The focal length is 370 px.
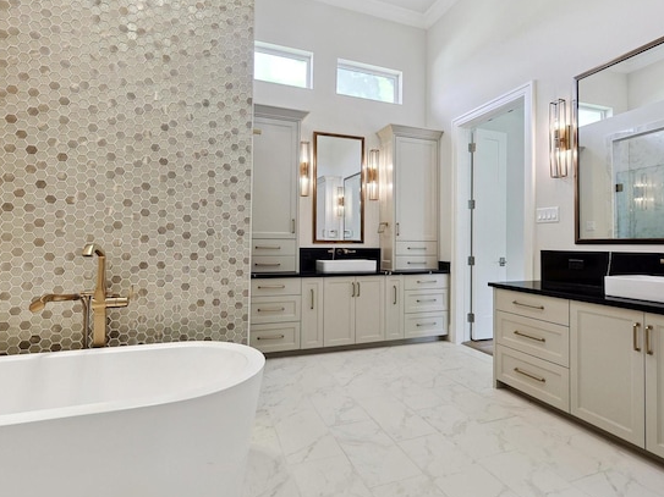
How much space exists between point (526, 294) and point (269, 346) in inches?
93.3

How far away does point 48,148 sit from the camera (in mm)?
1771

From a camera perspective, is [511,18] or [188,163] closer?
[188,163]

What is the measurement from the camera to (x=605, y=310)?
77.6 inches

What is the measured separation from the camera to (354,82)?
4.62 m

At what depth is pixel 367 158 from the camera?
4.57 metres

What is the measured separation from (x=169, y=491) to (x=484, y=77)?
13.8ft

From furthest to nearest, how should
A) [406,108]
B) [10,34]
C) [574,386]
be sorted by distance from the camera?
[406,108] → [574,386] → [10,34]

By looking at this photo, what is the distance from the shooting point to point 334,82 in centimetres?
446

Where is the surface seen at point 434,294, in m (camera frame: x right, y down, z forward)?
(1.20, 0.54, 4.24)

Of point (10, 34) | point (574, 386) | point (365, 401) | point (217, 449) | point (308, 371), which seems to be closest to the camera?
point (217, 449)

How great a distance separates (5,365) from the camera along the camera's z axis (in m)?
1.53

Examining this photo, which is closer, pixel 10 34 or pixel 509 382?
pixel 10 34

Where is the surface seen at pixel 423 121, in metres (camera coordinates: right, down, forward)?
(1.23, -1.69, 4.85)

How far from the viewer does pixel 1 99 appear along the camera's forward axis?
173cm

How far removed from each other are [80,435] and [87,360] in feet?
2.15

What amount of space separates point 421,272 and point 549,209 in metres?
1.57

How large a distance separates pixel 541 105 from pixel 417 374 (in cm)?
255

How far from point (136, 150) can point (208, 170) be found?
338mm

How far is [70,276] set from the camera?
1.80m

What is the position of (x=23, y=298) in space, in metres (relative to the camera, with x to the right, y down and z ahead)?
(-1.38, 0.23, 1.76)

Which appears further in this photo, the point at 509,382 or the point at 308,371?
the point at 308,371

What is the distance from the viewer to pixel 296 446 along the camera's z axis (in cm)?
207
